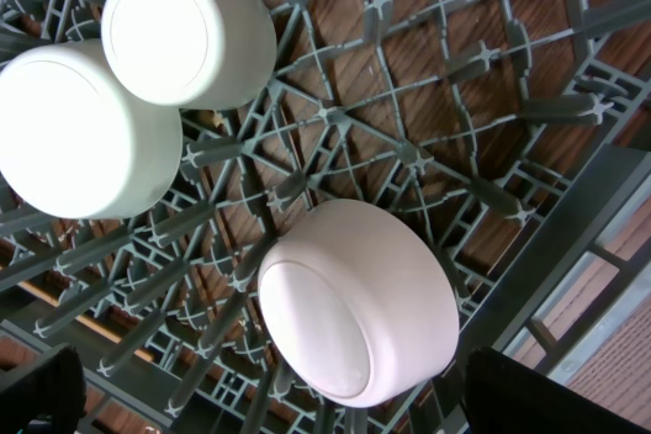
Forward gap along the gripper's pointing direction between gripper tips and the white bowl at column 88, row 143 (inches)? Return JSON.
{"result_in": 5.8}
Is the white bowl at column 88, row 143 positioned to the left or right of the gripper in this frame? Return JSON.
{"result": "left"}
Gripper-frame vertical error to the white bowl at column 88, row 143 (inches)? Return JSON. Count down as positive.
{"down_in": -0.7}
